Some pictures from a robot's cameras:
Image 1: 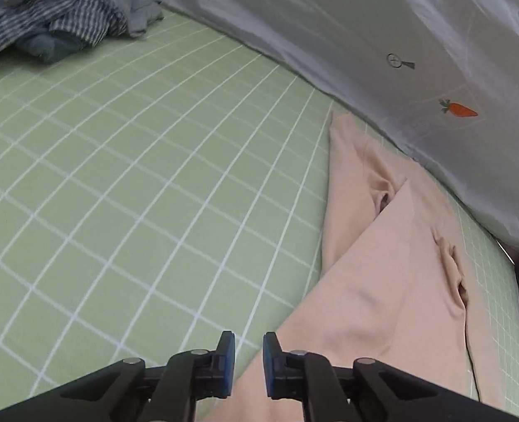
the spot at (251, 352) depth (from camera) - 21.5cm
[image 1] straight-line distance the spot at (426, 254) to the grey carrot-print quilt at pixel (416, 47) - 34.2cm
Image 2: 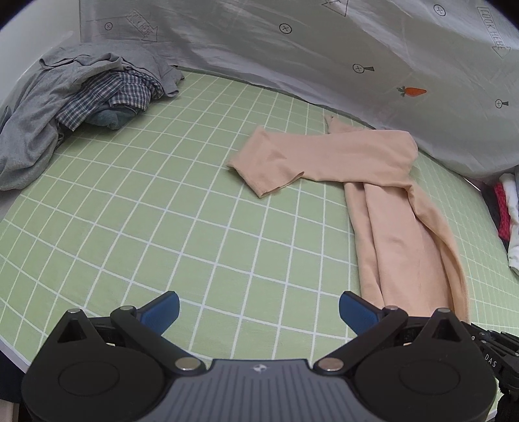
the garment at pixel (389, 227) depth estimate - 30.7cm
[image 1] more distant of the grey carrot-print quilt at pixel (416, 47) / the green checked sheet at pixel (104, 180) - the grey carrot-print quilt
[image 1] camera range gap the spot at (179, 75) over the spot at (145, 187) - 12.0cm
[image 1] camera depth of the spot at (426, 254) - 39.6cm
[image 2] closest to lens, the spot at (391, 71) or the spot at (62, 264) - the spot at (62, 264)
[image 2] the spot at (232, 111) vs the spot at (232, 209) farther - the spot at (232, 111)
